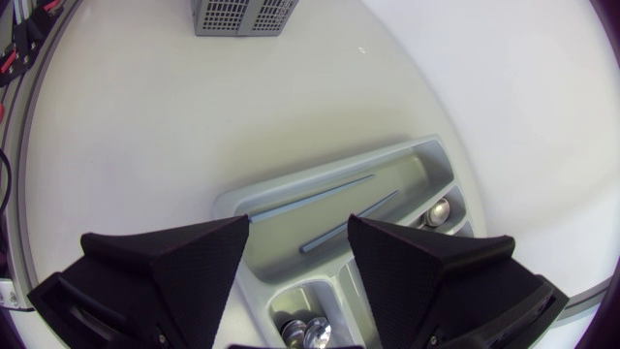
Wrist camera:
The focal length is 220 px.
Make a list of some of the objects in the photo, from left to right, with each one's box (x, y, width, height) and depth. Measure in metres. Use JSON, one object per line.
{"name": "gray plastic basket", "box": [192, 0, 106, 36], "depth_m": 0.236}
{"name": "silver metal spoon", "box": [282, 320, 25, 29], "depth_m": 0.153}
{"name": "silver metal spoon", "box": [303, 317, 28, 32], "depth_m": 0.160}
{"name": "silver metal spoon", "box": [424, 198, 26, 29], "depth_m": 0.300}

